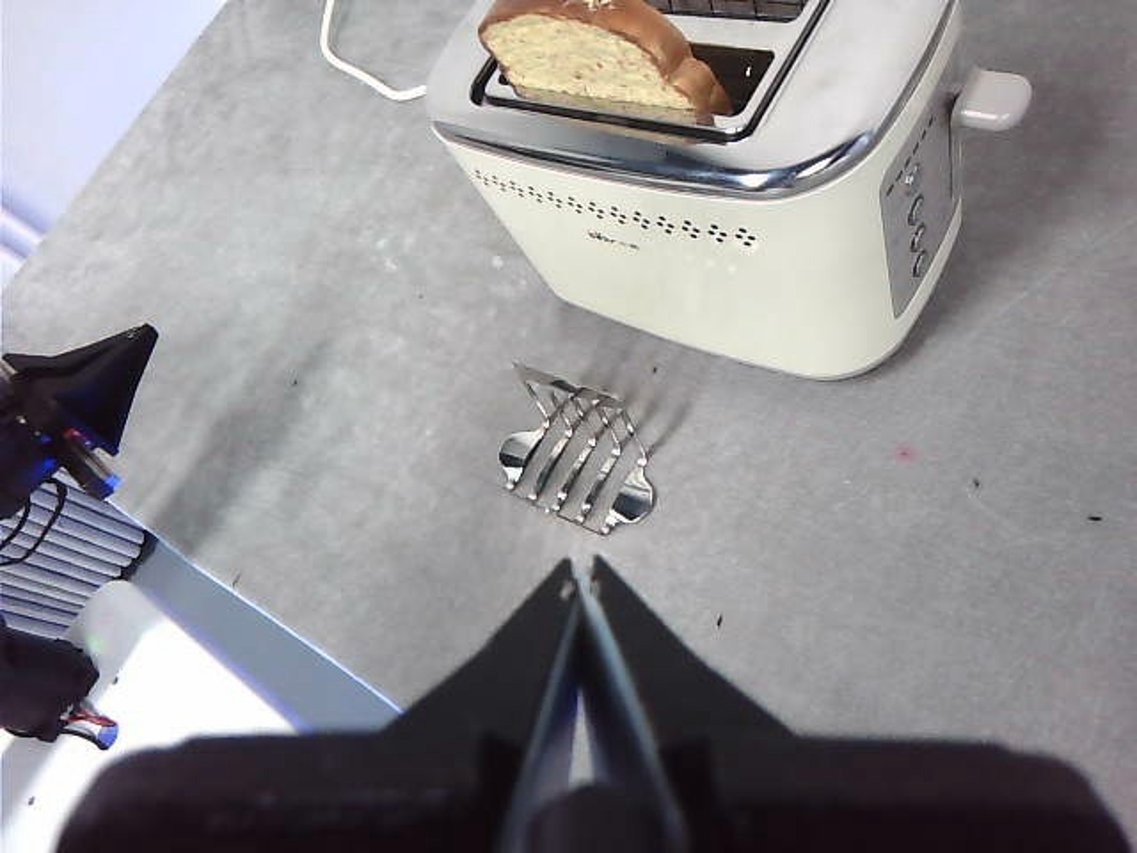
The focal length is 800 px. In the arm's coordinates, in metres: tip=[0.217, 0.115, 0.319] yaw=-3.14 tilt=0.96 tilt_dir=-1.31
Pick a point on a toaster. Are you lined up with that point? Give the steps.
Toaster: at (779, 231)
Going straight down, the gripper lands at: (802, 818)
Offset right in the image ≈ 0.034 m (measured in the arm's xy plane; from this camera angle, the point appears left of the landing spot)
Offset up in the image ≈ 0.208 m
Image right, in the arm's axes = (cos(yaw), sin(yaw)) = (cos(-3.14), sin(-3.14)) = (-1.000, -0.002)
Image up, in the arm's axes = (-sin(yaw), cos(yaw)) = (0.002, -1.000)
Move = offset right × image right + offset up × image up = 0.034 × (-1.000, -0.002) + 0.208 × (0.002, -1.000) = (-0.034, -0.208) m
Target = tip + move = (0.217, 0.115) + (-0.034, -0.208) = (0.183, -0.093) m
Length of the move = √((-0.034)² + (-0.208)²) = 0.211 m
Lined up (within 0.02 m)? 0.211 ≥ 0.02, so no
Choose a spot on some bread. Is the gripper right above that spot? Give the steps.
Bread: at (606, 52)
Going straight down, the gripper lands at: (802, 818)
Offset right in the image ≈ -0.022 m
Offset up in the image ≈ 0.269 m
Image right, in the arm's axes = (cos(yaw), sin(yaw)) = (cos(-3.14), sin(-3.14)) = (-1.000, -0.002)
Image up, in the arm's axes = (-sin(yaw), cos(yaw)) = (0.002, -1.000)
Move = offset right × image right + offset up × image up = -0.022 × (-1.000, -0.002) + 0.269 × (0.002, -1.000) = (0.023, -0.269) m
Target = tip + move = (0.217, 0.115) + (0.023, -0.269) = (0.240, -0.154) m
Length of the move = √(0.023² + (-0.269)²) = 0.270 m
Lined up (within 0.02 m)? 0.270 ≥ 0.02, so no
